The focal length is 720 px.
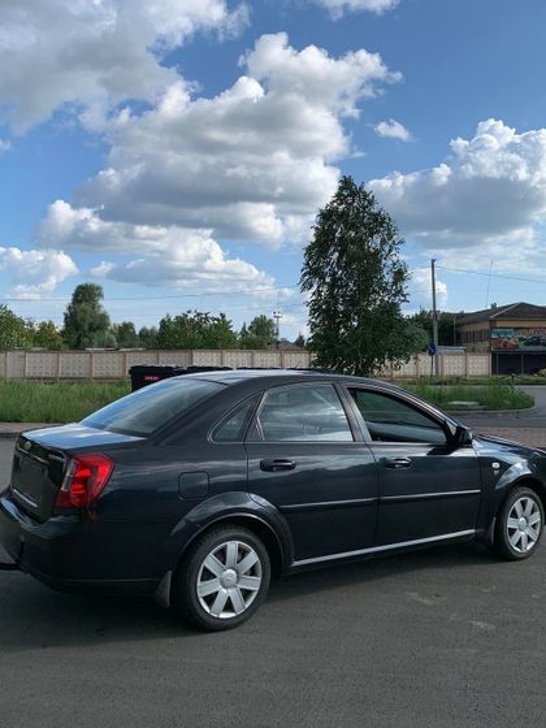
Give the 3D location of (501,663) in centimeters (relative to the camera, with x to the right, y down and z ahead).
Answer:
(122, 160, 384)

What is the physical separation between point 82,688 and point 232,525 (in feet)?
3.86

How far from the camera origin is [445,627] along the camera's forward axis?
4332 mm

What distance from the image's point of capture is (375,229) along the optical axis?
18.3m

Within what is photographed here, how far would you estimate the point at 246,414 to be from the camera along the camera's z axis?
14.8 ft

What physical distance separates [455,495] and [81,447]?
2.67 meters

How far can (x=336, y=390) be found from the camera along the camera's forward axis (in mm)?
4961

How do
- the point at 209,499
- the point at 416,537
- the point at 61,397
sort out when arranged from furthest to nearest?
1. the point at 61,397
2. the point at 416,537
3. the point at 209,499

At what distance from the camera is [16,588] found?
4.89m

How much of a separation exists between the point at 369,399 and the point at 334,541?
1042 mm

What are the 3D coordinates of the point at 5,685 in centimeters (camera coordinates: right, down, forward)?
(-131, 158, 351)

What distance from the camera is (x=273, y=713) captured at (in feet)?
10.8

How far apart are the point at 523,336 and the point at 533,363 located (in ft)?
10.6

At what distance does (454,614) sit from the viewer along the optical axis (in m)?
4.54

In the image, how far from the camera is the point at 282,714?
3.28m

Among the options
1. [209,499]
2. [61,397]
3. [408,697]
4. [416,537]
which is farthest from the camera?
[61,397]

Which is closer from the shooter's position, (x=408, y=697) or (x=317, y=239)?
(x=408, y=697)

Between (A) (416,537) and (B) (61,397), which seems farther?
(B) (61,397)

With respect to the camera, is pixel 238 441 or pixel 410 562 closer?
pixel 238 441

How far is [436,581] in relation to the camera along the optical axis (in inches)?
204

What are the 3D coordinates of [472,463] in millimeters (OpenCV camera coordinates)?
(1465, 731, 5286)

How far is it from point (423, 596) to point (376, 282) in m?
13.6

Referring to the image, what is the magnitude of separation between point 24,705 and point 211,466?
1.53 metres
